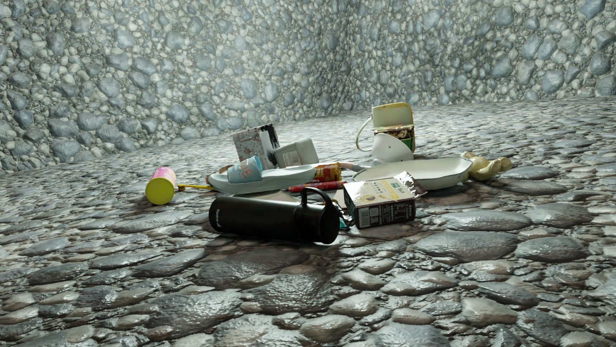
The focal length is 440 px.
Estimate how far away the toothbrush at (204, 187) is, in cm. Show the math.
Edges: (178, 187), (213, 187)
Real size parallel to the image plane ≈ 9.8 cm
Apparent size = 213 - 178 = 35 px
Distance from the camera = focal length · real size / apparent size = 440 · 9.8 / 35 = 123.2 cm
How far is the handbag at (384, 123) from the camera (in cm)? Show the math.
Edges: (356, 136), (415, 136)
Real size parallel to the image plane ≈ 18.1 cm
Apparent size = 415 - 356 = 59 px
Distance from the camera = focal length · real size / apparent size = 440 · 18.1 / 59 = 135.0 cm
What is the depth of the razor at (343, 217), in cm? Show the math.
Edges: (335, 199), (345, 229)
Real size parallel to the image plane ≈ 5.7 cm
Apparent size = √((345 - 335)² + (229 - 199)²) = 32 px
Distance from the camera = focal length · real size / apparent size = 440 · 5.7 / 32 = 78.4 cm
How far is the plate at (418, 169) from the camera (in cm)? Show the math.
Edges: (353, 179), (469, 170)
Real size parallel to the image plane ≈ 25.7 cm
Apparent size = √((469 - 353)² + (179 - 170)²) = 116 px
Distance from the camera = focal length · real size / apparent size = 440 · 25.7 / 116 = 97.5 cm
